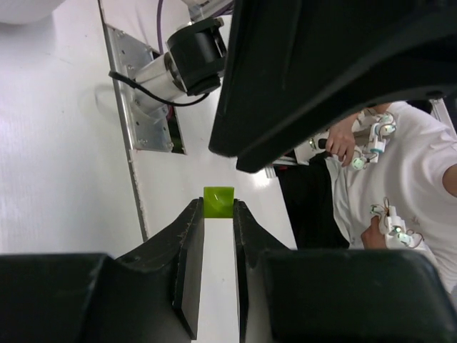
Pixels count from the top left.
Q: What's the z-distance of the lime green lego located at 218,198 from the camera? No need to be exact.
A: 0.15 meters
